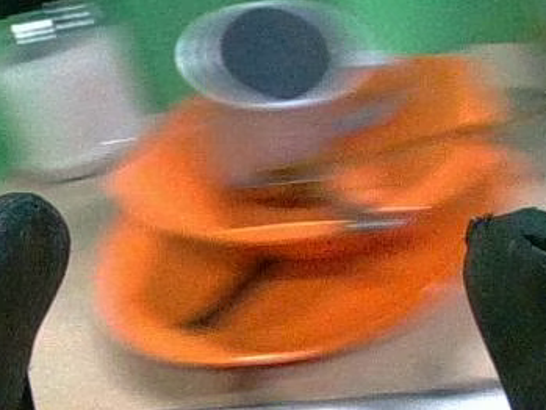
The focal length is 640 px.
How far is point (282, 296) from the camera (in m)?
0.301
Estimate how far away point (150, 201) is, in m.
0.311
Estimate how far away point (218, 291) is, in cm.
31.2
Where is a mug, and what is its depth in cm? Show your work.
Position in the image: (280, 66)
Endpoints: (264, 2), (315, 155)
Apparent size = sqrt((315 - 264)^2 + (155 - 2)^2) = 161 px
Physical size ≈ 8.9 cm
Depth = focal length * physical size / apparent size = 640 * 8.9 / 161 = 35.4 cm
